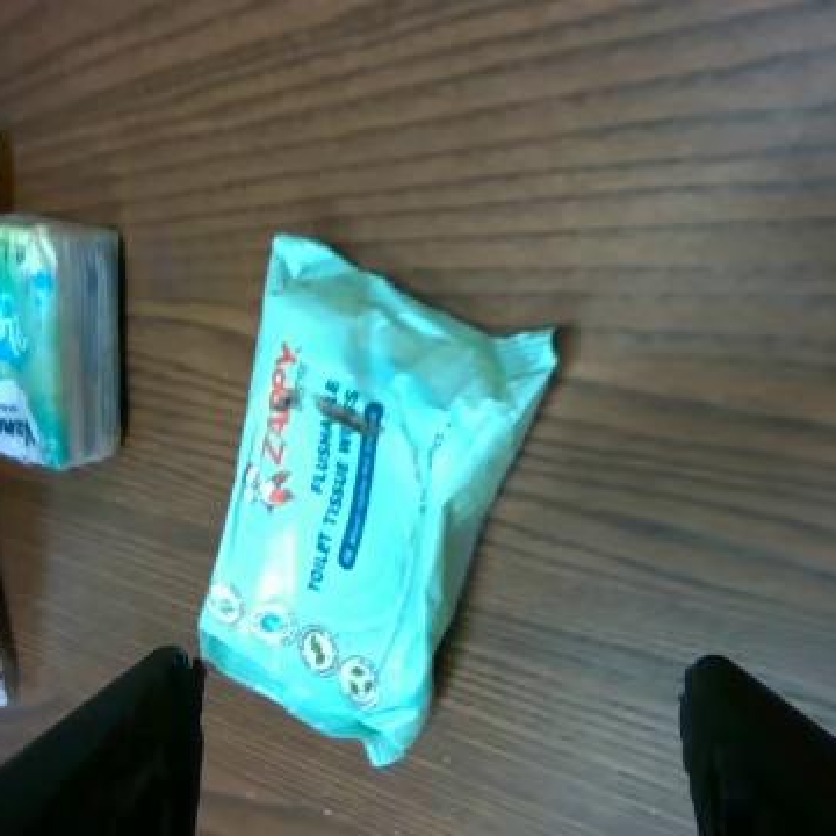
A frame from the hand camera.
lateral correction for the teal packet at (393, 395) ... 0.016m left.
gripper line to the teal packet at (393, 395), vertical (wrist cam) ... 0.003m up.
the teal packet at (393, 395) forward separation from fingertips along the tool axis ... 0.088m.
